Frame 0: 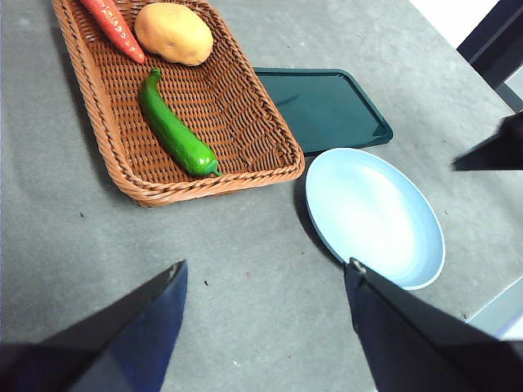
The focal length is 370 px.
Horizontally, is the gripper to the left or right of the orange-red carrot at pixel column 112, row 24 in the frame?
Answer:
right
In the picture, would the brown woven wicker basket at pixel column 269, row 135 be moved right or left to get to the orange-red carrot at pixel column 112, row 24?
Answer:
left
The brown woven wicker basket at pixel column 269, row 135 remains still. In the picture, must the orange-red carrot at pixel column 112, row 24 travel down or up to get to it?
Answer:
down
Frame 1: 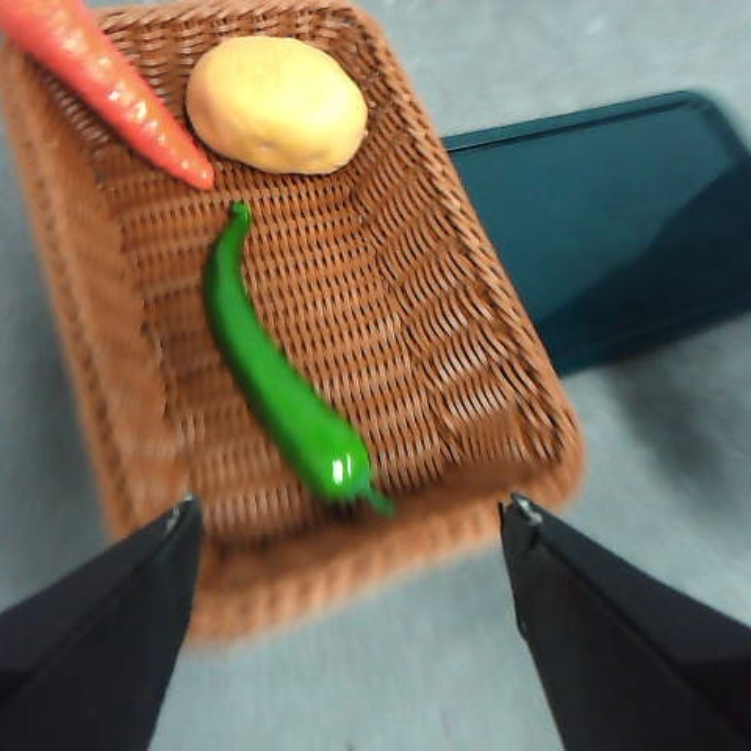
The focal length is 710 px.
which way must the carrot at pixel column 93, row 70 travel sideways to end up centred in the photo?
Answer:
right
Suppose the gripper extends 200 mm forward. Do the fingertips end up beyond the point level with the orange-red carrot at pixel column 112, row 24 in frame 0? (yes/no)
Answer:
no
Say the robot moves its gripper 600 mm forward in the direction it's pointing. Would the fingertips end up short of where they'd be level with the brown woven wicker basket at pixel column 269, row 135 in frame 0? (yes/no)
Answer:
no
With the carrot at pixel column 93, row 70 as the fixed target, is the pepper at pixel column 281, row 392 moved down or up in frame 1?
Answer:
up
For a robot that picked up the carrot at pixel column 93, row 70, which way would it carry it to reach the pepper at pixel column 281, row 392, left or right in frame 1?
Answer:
right
